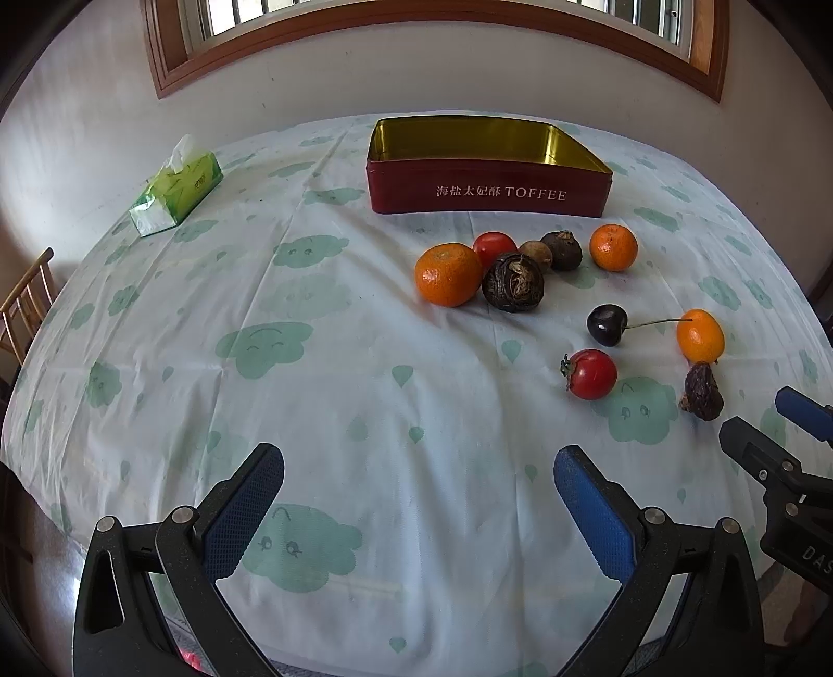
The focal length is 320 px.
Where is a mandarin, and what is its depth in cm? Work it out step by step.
Location: (447, 275)
Edges: (414, 275), (482, 275)
Span in pixels = 482 − 414 = 68 px
Physical span ≈ 4.1 cm
Depth = focal length × physical span ÷ span in pixels = 320 × 4.1 ÷ 68 = 19.3 cm
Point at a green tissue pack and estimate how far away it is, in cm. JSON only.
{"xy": [176, 188], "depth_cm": 29.2}
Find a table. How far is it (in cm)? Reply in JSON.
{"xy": [261, 390], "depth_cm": 17.1}
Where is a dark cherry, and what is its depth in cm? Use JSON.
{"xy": [607, 324], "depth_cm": 16.8}
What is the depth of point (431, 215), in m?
0.265
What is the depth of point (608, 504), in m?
0.068
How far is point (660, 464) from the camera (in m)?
0.134
